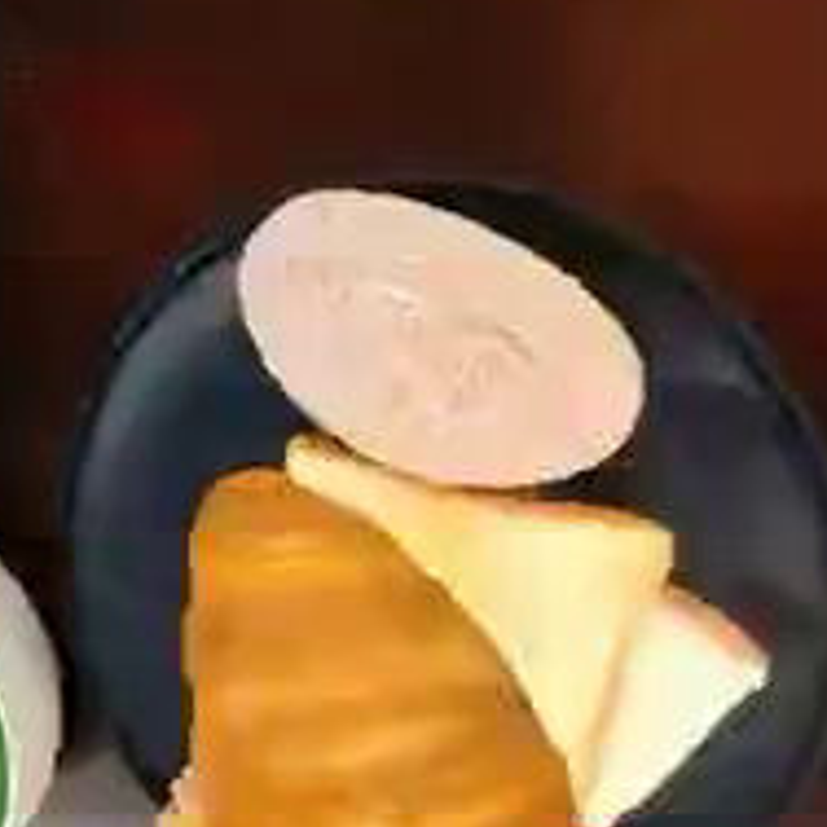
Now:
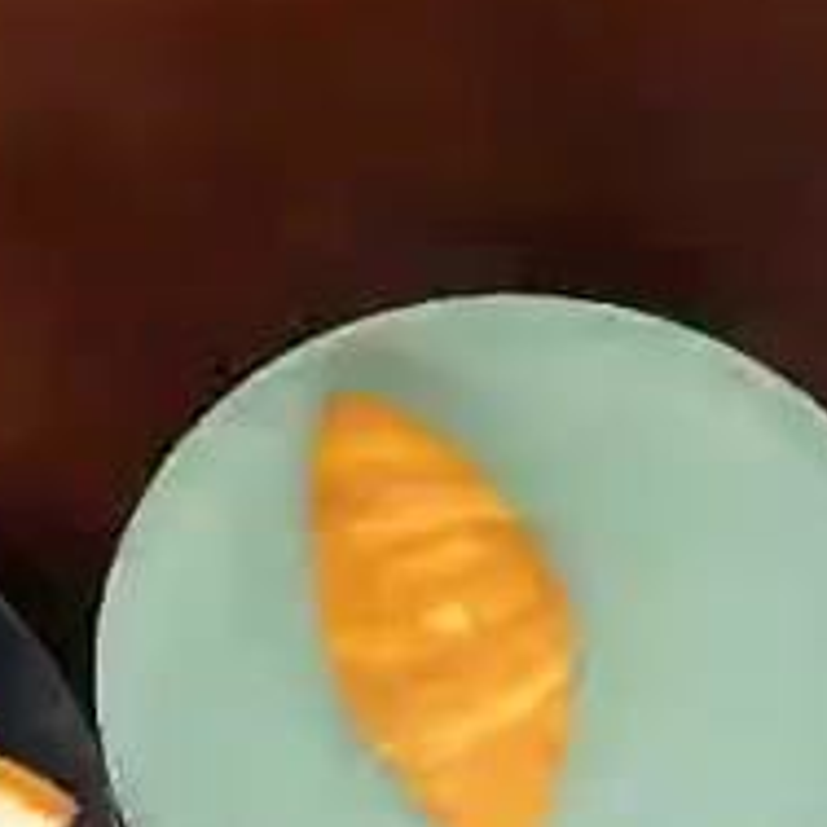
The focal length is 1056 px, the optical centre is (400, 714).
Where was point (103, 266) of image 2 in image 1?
out of view
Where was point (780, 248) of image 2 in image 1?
out of view
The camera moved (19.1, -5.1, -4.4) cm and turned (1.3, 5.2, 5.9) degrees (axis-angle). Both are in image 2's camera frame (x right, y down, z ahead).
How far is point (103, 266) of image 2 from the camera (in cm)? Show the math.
Match in image 1: out of view, so can't triangulate
Estimated depth: about 30.0 cm
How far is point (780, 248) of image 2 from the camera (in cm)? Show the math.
Match in image 1: out of view, so can't triangulate
Estimated depth: about 26.7 cm
